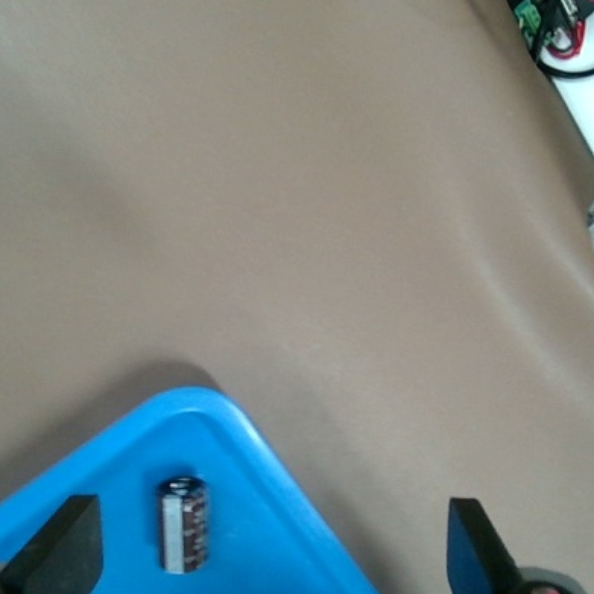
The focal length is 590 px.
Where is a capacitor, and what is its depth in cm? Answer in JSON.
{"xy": [183, 497], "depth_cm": 34.0}
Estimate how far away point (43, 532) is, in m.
0.128
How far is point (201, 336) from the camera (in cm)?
34.6
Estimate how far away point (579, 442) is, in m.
0.431
